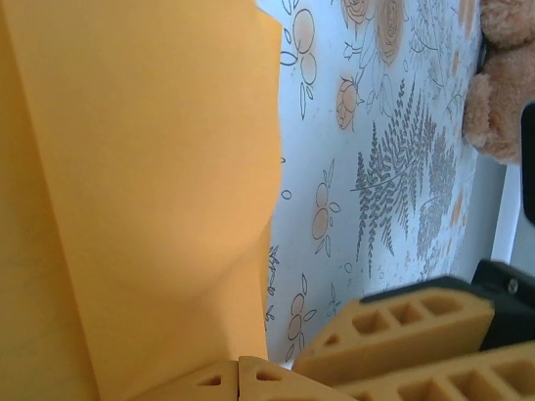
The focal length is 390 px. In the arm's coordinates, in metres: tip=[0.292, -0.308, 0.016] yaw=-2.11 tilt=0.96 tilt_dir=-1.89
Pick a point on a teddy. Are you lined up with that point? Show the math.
Teddy: at (512, 77)
Spot straight below the gripper: (215, 368)
Offset right in the image: about 0.404 m
Offset up in the image: about 0.102 m
Image right, in the arm's axes = (cos(yaw), sin(yaw)) = (cos(-2.11), sin(-2.11)) = (-0.513, -0.858)
Image up, in the arm's axes = (-sin(yaw), cos(yaw)) = (0.858, -0.513)
Move = offset right * image right + offset up * image up = 0.404 * (-0.513, -0.858) + 0.102 * (0.858, -0.513) = (-0.120, -0.399) m
New position = tip + move = (0.292, -0.308) + (-0.120, -0.399) = (0.172, -0.707) m
Length of the move = sqrt((-0.120)^2 + (-0.399)^2) = 0.417 m
Lined up (within 0.02 m)? 0.417 >= 0.02, so no
